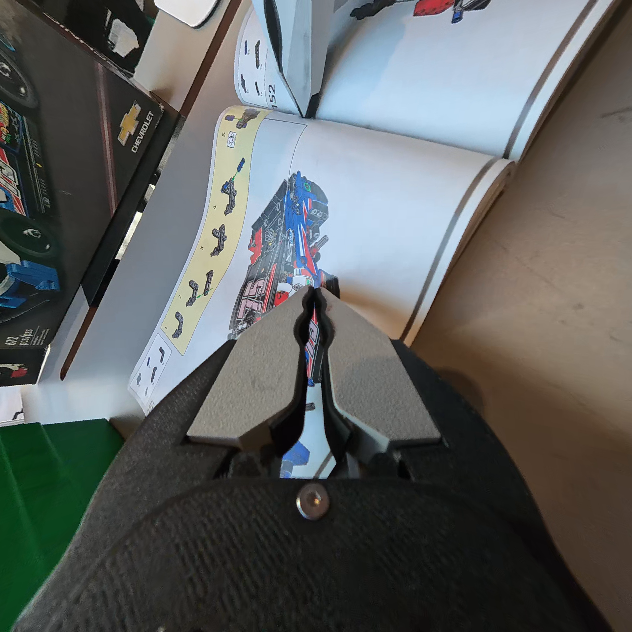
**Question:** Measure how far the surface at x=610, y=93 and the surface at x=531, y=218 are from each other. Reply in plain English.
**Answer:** That's roughly 2.0 inches.

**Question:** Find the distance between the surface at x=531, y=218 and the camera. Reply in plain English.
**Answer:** Somewhere near 4.3 inches.

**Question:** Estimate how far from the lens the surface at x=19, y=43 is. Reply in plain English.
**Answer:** 8.1 inches.

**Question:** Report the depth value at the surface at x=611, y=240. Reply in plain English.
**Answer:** Maybe 3.7 inches.

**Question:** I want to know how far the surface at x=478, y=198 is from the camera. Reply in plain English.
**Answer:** About 3.8 inches.

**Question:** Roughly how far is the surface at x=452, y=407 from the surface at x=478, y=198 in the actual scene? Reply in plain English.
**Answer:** It's about 2.9 inches.

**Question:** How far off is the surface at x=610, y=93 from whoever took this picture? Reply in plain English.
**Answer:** Maybe 3.9 inches.

